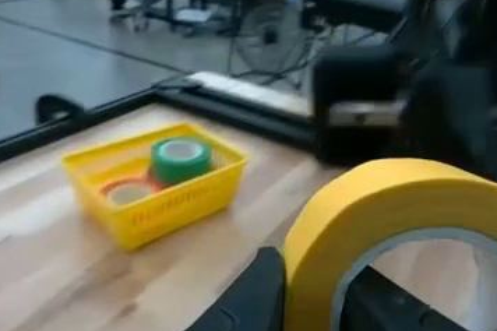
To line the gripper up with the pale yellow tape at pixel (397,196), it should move 1.4 centimetres to the right and 2.6 centimetres up.
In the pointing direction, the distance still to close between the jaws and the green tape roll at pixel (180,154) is 34.8 centimetres.
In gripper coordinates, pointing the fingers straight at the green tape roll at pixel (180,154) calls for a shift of 9.8 centimetres to the left and 6.6 centimetres down.
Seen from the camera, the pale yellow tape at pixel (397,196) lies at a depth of 8.5 centimetres.
